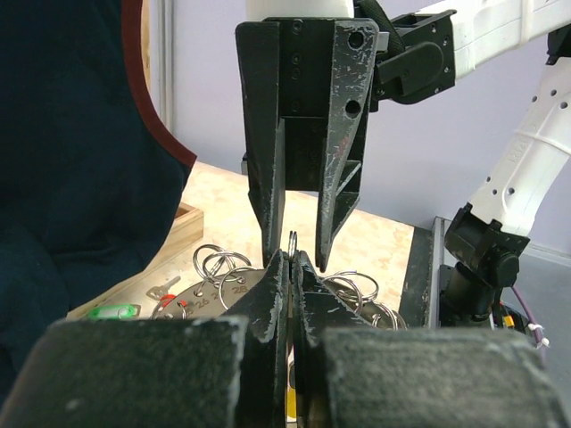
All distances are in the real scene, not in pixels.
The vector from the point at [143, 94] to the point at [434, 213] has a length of 66.0 centimetres.
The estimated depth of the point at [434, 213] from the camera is 78.7 centimetres.
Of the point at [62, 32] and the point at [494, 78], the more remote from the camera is the point at [494, 78].
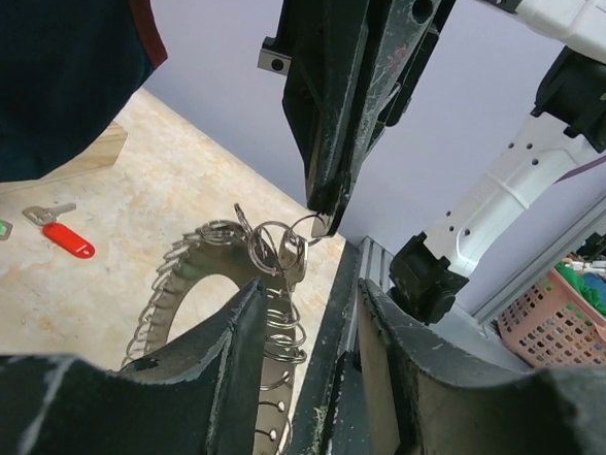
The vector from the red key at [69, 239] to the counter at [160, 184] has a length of 18.4 centimetres.
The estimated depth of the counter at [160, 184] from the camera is 53.6 centimetres.
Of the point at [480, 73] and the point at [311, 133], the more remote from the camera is the point at [480, 73].
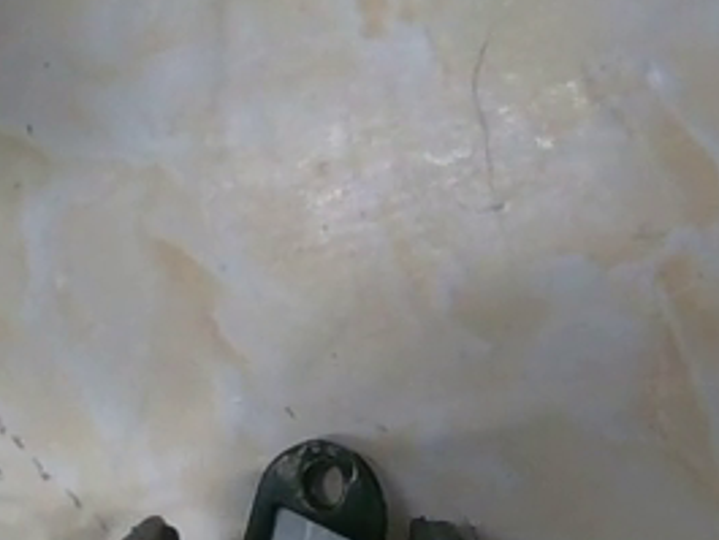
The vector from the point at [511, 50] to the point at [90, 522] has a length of 9.5 centimetres.
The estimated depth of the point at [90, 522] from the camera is 16.5 centimetres.
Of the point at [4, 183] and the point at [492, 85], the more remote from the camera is the point at [4, 183].
